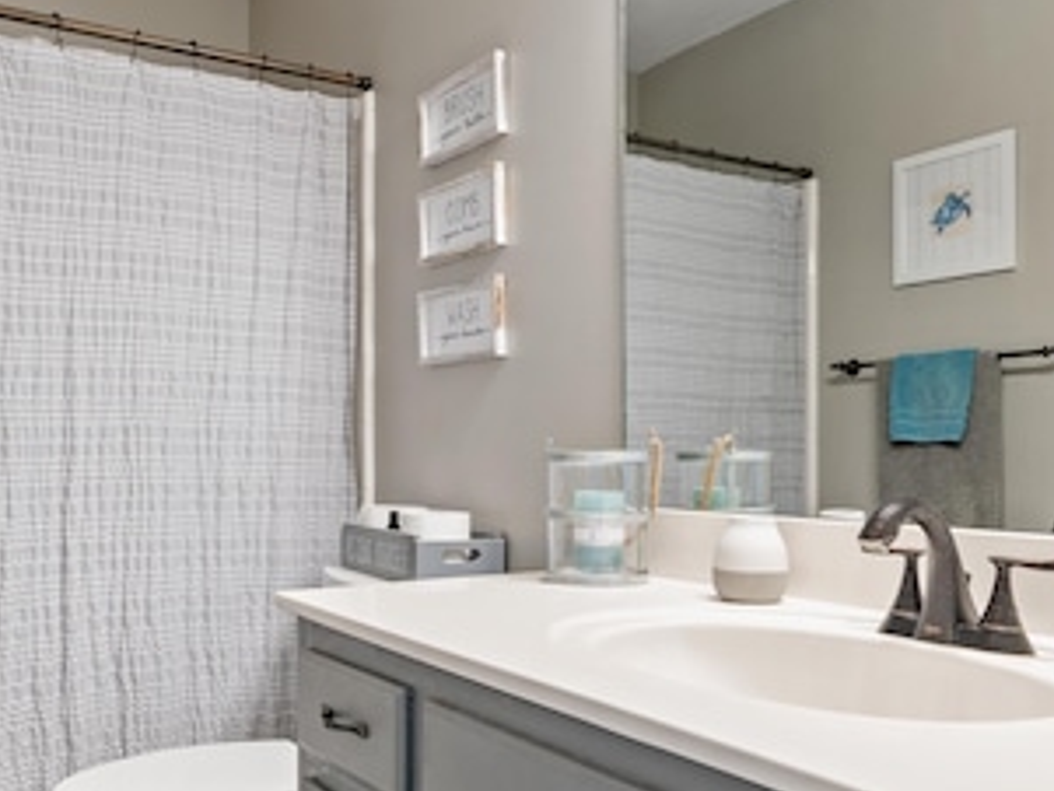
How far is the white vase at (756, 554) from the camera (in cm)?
142.1
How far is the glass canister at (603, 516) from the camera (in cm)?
166.4
